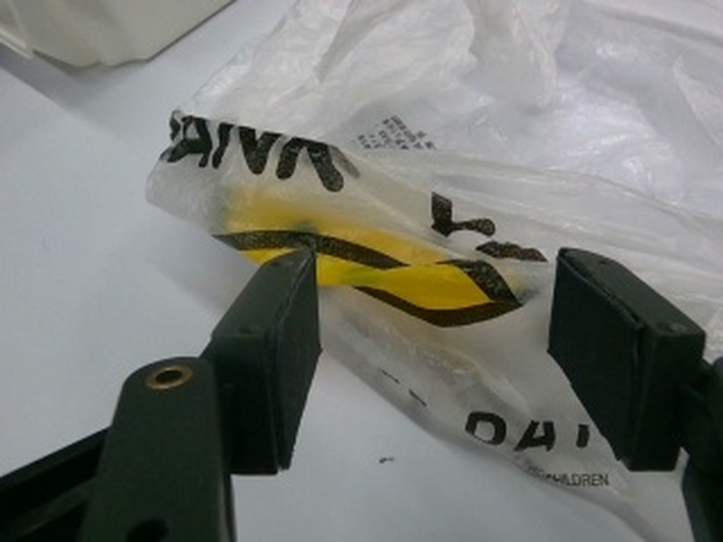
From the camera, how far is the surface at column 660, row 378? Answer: 6.8 centimetres
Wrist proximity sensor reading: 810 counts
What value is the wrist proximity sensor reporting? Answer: The wrist proximity sensor is reporting 810 counts.
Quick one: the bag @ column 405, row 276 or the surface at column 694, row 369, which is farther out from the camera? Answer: The bag @ column 405, row 276
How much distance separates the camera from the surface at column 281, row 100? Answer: 20.5 centimetres
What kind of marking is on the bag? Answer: It has black printed lettering and curved black lines on it.
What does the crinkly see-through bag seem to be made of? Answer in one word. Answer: Plastic
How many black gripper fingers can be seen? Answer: Two fingers
